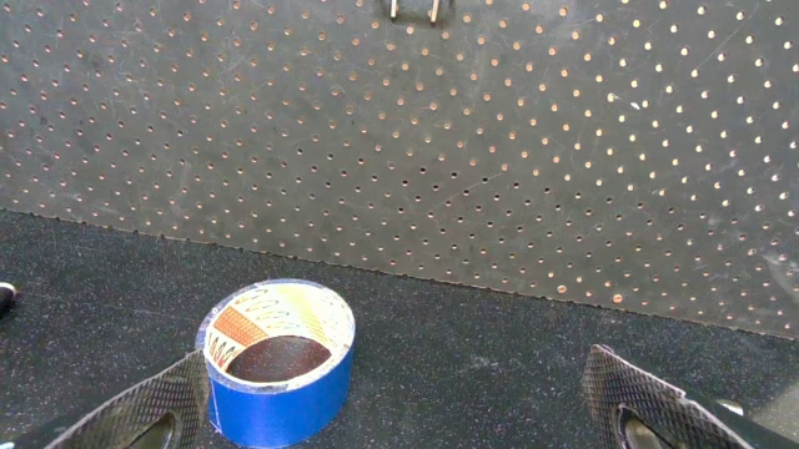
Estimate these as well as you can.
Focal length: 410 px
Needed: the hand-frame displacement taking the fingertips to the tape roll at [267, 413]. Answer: 2.7 inches to the left, 4.4 inches down and 2.6 inches forward
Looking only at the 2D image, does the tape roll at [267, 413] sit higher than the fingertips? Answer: no
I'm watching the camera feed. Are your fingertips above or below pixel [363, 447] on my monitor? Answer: above
